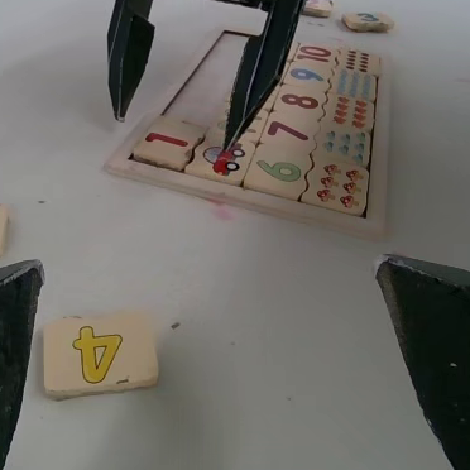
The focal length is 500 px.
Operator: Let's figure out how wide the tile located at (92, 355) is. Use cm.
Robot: Looks like 3.5 cm.
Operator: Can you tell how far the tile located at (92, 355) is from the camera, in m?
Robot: That's 0.155 m.
